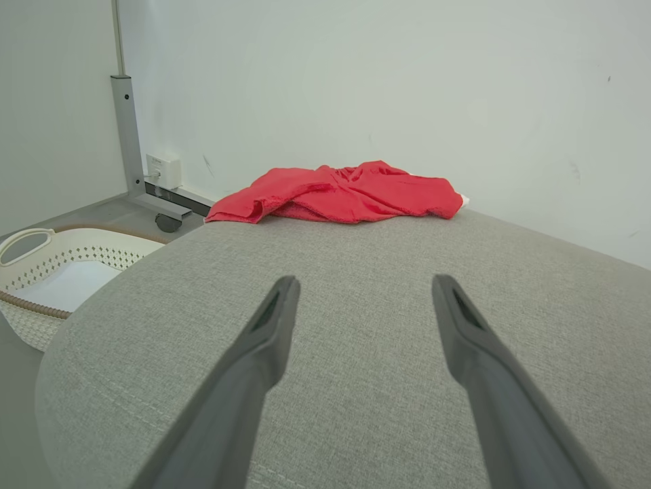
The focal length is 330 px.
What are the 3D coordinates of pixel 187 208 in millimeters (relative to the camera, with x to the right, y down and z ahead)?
(-449, -119, 1129)

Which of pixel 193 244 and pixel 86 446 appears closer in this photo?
pixel 86 446

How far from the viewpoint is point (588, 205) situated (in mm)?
614

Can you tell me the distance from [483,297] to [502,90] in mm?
498

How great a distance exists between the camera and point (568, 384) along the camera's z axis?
230mm

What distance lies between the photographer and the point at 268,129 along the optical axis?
0.872 metres

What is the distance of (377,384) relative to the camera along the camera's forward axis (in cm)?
22.6

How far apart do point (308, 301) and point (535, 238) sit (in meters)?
0.350

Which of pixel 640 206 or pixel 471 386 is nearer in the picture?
pixel 471 386

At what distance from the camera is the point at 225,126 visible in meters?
0.932

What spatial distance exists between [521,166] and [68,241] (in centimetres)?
95.0

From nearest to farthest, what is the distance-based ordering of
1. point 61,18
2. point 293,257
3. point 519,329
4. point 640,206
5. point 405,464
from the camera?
point 405,464, point 519,329, point 293,257, point 640,206, point 61,18

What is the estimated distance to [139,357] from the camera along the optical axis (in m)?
0.243

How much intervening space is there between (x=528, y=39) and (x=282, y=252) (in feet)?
1.946

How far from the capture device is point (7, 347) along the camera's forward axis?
0.590 metres

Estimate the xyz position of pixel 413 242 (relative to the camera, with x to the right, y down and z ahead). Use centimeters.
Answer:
(9.8, -0.3, 37.1)

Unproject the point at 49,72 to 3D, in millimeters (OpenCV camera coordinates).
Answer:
(-594, -370, 732)

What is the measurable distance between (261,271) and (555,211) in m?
0.634

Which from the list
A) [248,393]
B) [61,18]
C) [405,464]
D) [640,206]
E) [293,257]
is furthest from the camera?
[61,18]

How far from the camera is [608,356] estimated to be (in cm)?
25.1

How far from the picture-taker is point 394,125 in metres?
0.723

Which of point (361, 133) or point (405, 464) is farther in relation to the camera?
point (361, 133)

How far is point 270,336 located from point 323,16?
797mm
